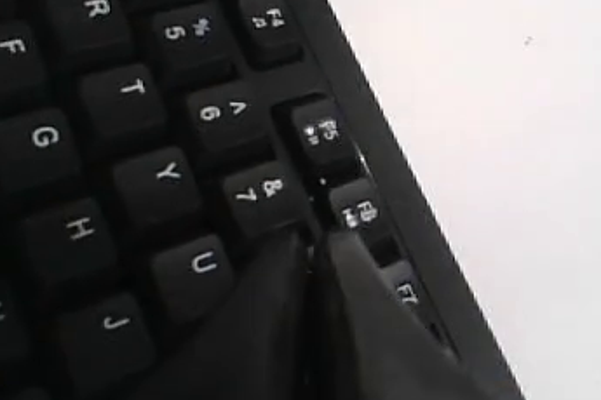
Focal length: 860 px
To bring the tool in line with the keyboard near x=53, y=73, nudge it left.
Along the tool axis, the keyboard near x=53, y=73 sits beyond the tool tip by 5.9 centimeters.
